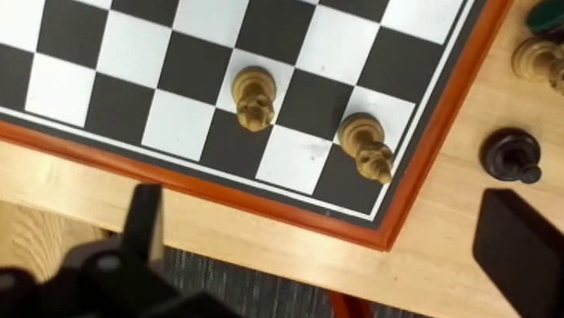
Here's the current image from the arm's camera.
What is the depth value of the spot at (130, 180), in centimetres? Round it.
40 cm.
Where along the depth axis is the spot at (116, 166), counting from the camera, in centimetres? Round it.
38 cm.
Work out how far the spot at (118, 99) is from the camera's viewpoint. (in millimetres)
362 mm.
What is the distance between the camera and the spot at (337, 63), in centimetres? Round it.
36 cm.
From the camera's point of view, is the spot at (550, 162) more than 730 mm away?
No.
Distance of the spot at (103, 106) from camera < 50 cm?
Yes.
